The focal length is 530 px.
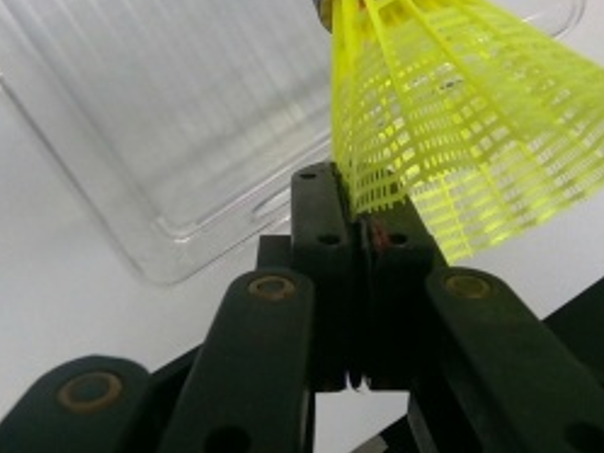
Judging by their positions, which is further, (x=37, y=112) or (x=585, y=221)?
(x=585, y=221)

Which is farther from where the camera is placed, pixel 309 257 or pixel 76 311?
pixel 76 311

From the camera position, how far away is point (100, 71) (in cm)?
20.4

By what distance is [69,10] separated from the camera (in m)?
0.198

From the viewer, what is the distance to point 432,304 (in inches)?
3.05

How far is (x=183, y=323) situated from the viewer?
224 mm

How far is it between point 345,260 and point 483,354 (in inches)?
1.15

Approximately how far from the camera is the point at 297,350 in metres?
0.066

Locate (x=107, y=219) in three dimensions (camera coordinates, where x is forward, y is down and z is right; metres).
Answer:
(0.212, -0.003, -0.078)

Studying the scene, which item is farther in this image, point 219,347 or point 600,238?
point 600,238

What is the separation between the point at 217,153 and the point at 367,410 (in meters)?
0.138

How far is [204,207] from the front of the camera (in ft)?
0.718

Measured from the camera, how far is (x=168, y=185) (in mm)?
215

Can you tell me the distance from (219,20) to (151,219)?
0.275ft

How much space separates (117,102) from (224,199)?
0.056 meters

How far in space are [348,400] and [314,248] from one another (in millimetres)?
177

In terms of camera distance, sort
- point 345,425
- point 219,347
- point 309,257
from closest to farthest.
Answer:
point 219,347 < point 309,257 < point 345,425

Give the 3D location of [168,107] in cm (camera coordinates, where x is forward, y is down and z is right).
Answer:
(21.0, -4.7, -5.3)

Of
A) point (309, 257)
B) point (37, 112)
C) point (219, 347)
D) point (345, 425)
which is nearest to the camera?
point (219, 347)

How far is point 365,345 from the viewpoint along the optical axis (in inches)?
3.62

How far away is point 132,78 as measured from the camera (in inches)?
8.11

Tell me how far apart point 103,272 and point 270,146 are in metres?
0.086

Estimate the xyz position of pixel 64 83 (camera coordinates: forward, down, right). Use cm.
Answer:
(20.2, -5.4, -9.0)
